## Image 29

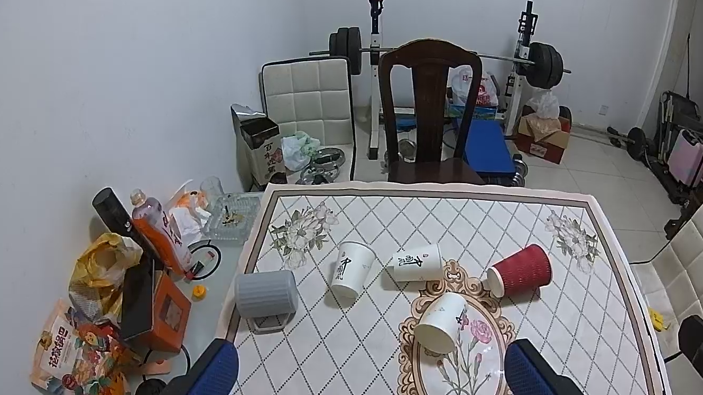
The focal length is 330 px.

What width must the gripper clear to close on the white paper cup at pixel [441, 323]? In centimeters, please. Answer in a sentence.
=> The width across the white paper cup at pixel [441, 323] works out to 6.8cm.
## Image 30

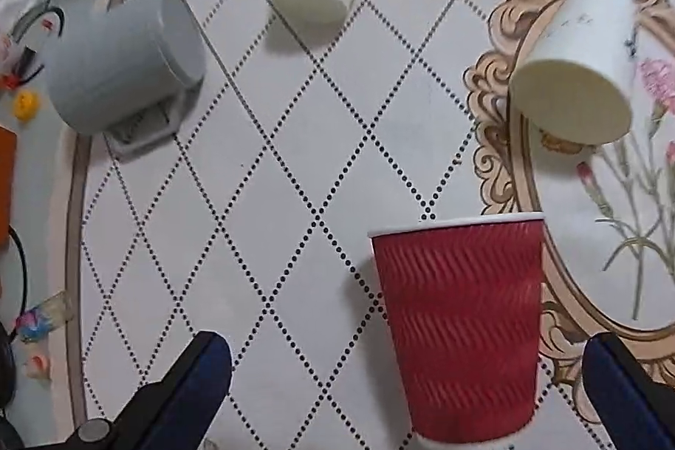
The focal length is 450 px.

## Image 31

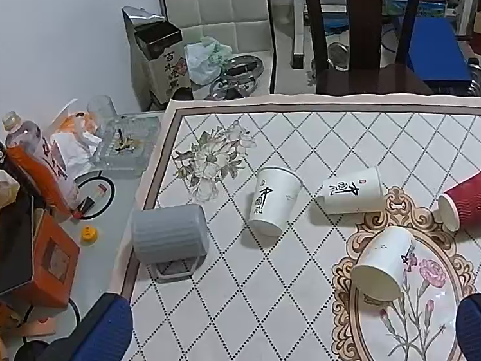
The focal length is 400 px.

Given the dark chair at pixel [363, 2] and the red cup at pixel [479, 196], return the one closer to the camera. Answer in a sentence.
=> Comparing the dark chair at pixel [363, 2] with the red cup at pixel [479, 196], the nearer to the camera is the red cup.
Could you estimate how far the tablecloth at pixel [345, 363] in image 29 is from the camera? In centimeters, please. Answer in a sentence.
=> The tablecloth at pixel [345, 363] in image 29 appears at a camera distance of 52.7cm.
